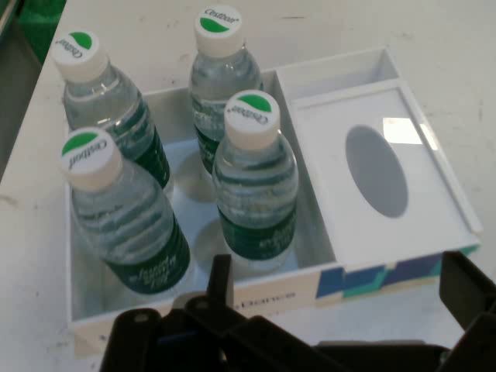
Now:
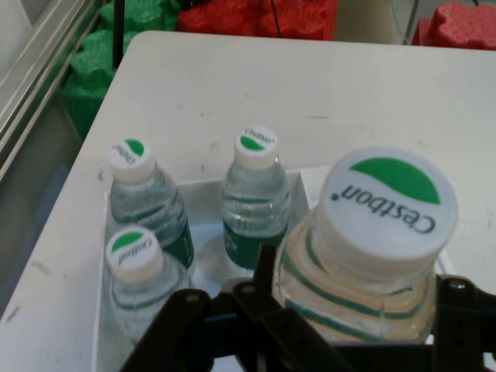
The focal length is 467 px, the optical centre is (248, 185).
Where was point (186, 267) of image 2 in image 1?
[161, 184]
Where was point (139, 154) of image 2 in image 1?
[87, 48]
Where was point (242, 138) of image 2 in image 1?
[202, 19]
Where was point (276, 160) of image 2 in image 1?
[242, 48]
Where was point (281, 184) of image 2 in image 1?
[253, 76]
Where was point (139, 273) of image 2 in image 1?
[94, 176]
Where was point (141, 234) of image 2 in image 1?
[95, 135]
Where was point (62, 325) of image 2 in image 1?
[38, 256]
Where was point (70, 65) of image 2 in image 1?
out of view
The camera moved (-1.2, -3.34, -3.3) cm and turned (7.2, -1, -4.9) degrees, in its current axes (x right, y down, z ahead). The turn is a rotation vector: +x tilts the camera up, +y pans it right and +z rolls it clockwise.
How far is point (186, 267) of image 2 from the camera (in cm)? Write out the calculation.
Same point in image 1: (161, 184)
Lens distortion: small
Without the rotation = (161, 184) rotated by (-7.2, 1, 4.9) degrees = (167, 236)
Disparity in y = 236 - 267 = -31 px
Pixels from centre = 236 - 185 = 51 px
Depth = (focal length × move down - pixels from centre × move ahead) / disparity = (467 × (-3.34) - 51 × (-3.3)) / (-31) = (-1559.78 - (-168.3)) / (-31) = -1391.48 / (-31) = 44.9 cm
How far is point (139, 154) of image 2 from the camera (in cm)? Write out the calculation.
Same point in image 1: (87, 48)
Lens distortion: small
Without the rotation = (87, 48) rotated by (-7.2, 1, 4.9) degrees = (110, 98)
Disparity in y = 98 - 154 = -56 px
Pixels from centre = 98 - 185 = -87 px
Depth = (focal length × move down - pixels from centre × move ahead) / disparity = (467 × (-3.34) - (-87) × (-3.3)) / (-56) = (-1559.78 - 287.1) / (-56) = -1846.88 / (-56) = 33.0 cm
